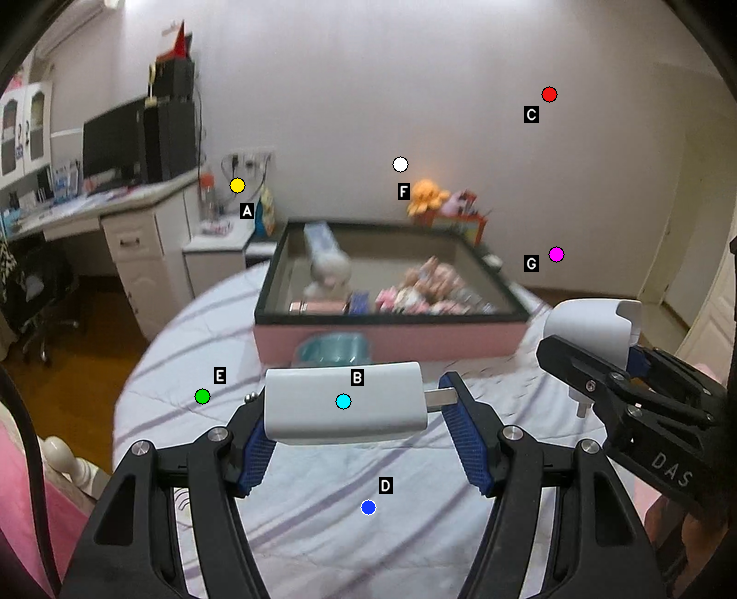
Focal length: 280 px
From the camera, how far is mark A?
Its depth is about 1.208 metres.
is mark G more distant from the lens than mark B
yep
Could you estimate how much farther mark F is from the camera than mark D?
Mark F is 1.114 metres farther back.
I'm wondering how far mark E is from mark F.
approx 1.325 metres
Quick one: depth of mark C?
It's about 1.030 metres away.
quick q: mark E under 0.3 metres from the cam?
yep
